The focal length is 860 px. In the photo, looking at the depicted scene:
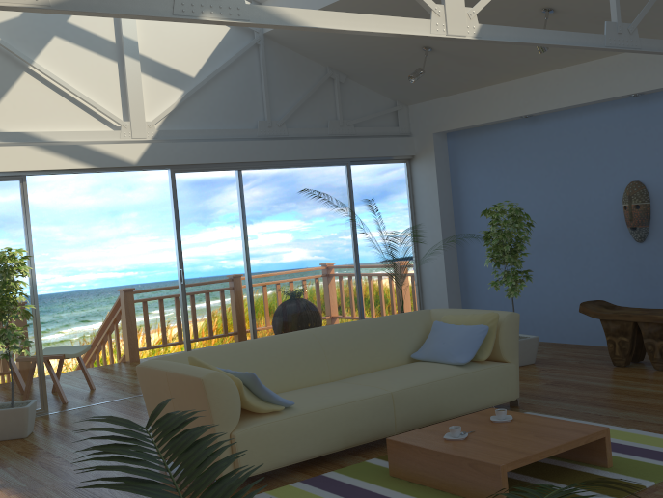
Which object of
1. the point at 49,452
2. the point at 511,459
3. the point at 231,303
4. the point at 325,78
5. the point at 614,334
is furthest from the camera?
the point at 325,78

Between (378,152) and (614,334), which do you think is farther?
(378,152)

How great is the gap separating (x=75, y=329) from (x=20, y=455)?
8251 millimetres

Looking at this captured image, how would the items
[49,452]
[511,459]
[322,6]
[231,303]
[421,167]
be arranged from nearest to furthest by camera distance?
[511,459] → [49,452] → [322,6] → [231,303] → [421,167]

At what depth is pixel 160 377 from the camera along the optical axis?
4.81 metres

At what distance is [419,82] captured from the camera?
8.69 meters

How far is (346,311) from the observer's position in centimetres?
885

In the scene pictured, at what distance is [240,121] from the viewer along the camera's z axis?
8191 mm

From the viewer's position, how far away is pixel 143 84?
7.61m

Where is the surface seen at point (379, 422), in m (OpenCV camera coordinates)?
(0.28, 1.01, 5.02)

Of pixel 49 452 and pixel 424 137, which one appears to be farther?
pixel 424 137

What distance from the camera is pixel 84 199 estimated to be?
13.8 metres

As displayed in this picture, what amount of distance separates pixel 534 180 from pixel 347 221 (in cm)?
192

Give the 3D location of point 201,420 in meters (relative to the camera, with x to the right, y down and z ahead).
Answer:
(-0.69, 0.90, 4.53)

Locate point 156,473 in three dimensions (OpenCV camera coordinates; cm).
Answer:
(-29, 37, 141)

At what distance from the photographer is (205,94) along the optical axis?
7971 mm

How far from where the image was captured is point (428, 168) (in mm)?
9220

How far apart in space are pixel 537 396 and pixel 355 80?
13.8 ft

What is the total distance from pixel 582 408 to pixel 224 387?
251cm

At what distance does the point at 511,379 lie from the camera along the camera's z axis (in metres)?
5.70

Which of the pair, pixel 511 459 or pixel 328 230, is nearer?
pixel 511 459

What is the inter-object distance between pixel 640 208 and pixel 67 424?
5.02m

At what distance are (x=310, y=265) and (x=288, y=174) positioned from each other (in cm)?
94
